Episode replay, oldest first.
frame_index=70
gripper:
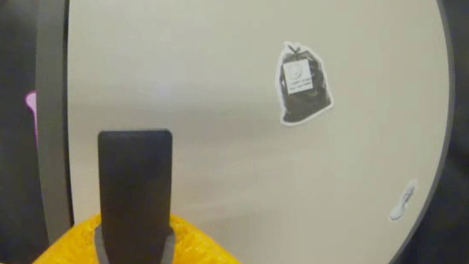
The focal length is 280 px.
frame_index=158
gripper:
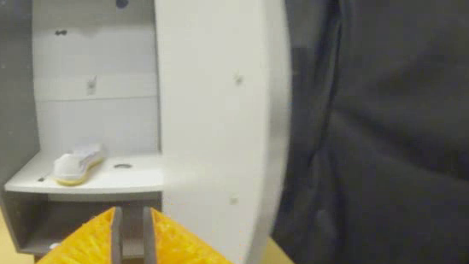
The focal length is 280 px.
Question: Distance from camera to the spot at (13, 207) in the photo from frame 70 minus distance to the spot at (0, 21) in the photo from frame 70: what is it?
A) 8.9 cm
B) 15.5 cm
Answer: A

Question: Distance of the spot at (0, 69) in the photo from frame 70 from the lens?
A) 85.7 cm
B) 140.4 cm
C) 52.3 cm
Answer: C

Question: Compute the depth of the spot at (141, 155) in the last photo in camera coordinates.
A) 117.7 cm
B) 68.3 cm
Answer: B

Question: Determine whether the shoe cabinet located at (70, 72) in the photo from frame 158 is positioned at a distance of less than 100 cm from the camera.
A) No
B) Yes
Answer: B

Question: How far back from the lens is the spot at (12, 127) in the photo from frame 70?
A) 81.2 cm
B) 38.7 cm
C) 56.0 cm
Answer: C

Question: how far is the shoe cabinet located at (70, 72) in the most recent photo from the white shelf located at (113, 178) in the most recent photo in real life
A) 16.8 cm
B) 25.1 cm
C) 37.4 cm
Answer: C

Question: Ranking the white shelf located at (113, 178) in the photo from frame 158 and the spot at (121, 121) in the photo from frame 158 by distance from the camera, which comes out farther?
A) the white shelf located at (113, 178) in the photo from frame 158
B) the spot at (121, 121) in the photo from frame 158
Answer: B

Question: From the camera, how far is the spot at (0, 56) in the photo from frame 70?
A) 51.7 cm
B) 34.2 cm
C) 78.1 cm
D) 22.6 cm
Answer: A

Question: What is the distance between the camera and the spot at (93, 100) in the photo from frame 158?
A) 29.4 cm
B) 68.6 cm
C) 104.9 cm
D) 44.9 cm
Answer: B

